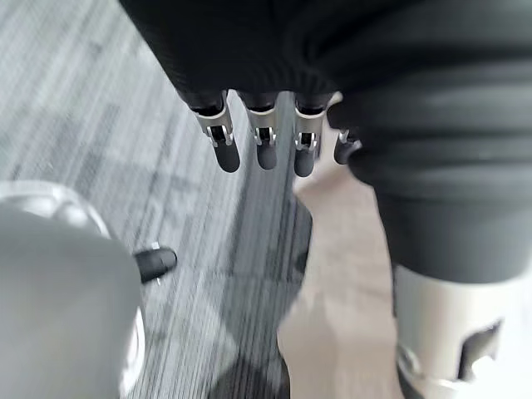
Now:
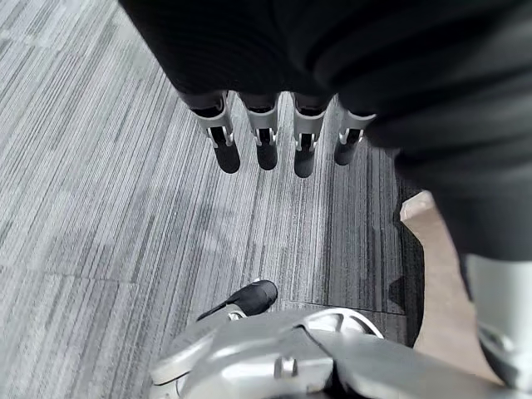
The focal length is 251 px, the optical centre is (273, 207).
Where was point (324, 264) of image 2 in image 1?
[233, 233]
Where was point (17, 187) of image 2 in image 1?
out of view
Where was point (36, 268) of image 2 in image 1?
out of view
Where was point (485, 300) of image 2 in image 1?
on the gripper
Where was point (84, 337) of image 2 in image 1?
out of view
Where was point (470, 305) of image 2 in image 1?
[343, 274]
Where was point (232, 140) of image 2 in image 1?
on the gripper
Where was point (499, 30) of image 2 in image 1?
on the gripper
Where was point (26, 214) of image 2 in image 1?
out of view
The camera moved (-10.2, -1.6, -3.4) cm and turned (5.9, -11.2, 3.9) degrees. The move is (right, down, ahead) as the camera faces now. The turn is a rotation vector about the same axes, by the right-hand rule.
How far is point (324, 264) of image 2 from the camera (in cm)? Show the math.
Same point in image 1: (233, 233)
Lens distortion: small
With the camera's turn undone = (233, 233) rotated by (-5.9, 11.2, -3.9) degrees = (285, 260)
Shift in x = 285 − 324 = -39 px
Pixels from centre = 285 − 273 = 12 px
Depth = (focal length × move right − pixels from centre × move ahead) ÷ shift = (251 × (-10.2) − 12 × (-3.4)) ÷ (-39) = (-2560.2 − (-40.8)) ÷ (-39) = -2519.4 ÷ (-39) = 64.6 cm
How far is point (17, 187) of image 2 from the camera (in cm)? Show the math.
Same point in image 1: out of view, so can't triangulate
Depth ≈ 56.5 cm
